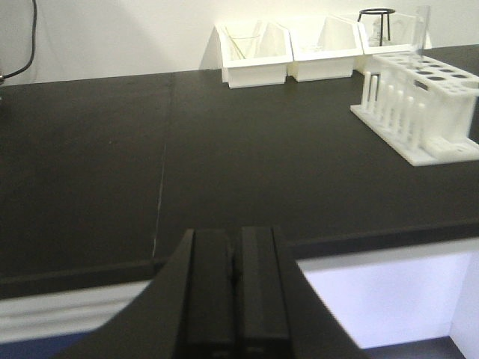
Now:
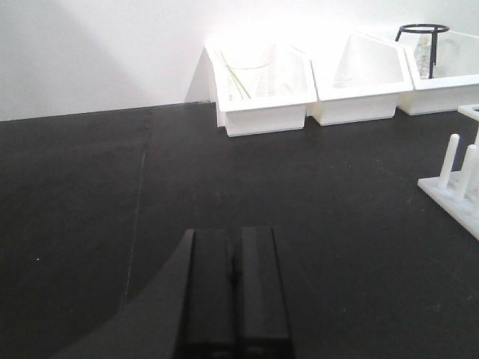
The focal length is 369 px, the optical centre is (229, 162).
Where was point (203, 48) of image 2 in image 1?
[214, 27]
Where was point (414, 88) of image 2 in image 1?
[363, 53]
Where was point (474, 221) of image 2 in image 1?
[376, 123]
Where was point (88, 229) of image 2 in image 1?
[139, 131]
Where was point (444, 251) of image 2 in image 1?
[352, 137]
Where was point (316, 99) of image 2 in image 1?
[292, 60]
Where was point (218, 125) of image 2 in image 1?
[223, 81]
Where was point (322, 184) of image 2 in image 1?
[289, 110]
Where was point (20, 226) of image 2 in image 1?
[96, 131]
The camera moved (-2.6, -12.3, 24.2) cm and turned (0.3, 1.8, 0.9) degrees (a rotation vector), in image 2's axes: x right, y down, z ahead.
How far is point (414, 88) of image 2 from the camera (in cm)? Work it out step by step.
Match in image 1: (363, 53)
Lens distortion: small
Corrected for the turn = (363, 53) rotated by (-0.3, -1.8, -0.9) degrees = (348, 54)
Disparity in x = 348 − 414 = -66 px
Pixels from centre = 348 − 229 = 119 px
Depth = (focal length × move right − pixels from centre × move ahead) ÷ disparity = (369 × (-2.6) − 119 × 24.2) ÷ (-66) = (-959.4 − 2879.8) ÷ (-66) = -3839.2 ÷ (-66) = 58.2 cm
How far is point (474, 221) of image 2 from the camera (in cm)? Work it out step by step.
Match in image 1: (376, 123)
Lens distortion: small
Corrected for the turn = (376, 123) rotated by (-0.3, -1.8, -0.9) degrees = (362, 123)
Disparity in x = 362 − 474 = -112 px
Pixels from centre = 362 − 229 = 133 px
Depth = (focal length × move right − pixels from centre × move ahead) ÷ disparity = (369 × (-2.6) − 133 × 24.2) ÷ (-112) = (-959.4 − 3218.6) ÷ (-112) = -4178 ÷ (-112) = 37.3 cm
